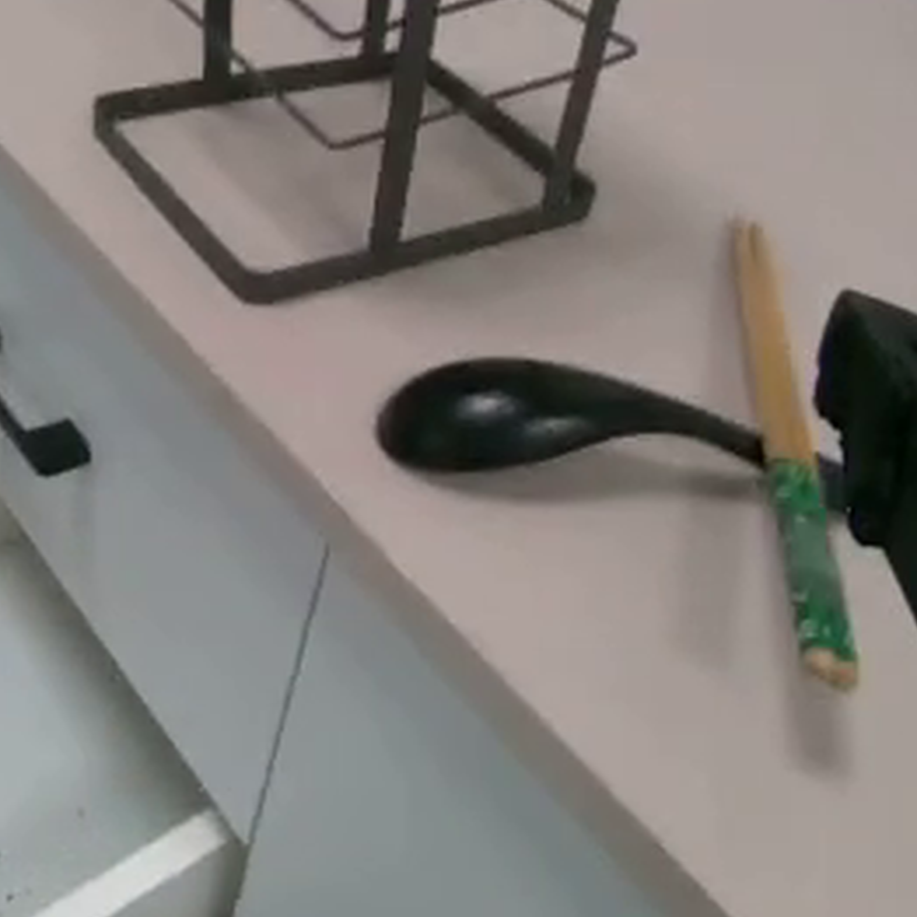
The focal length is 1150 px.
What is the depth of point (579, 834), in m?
0.270
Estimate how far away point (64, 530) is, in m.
0.513
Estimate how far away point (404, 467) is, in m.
0.306
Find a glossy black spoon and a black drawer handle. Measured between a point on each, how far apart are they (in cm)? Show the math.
Glossy black spoon: at (498, 411), depth ≈ 29.4 cm
Black drawer handle: at (54, 446), depth ≈ 45.9 cm
Offset in the image plane ≈ 15.2 cm
Depth offset = 45.9 - 29.4 = 16.5 cm
Distance = √(offset in the image plane² + depth offset²) = √(15.2² + 16.5²) = 22.4 cm
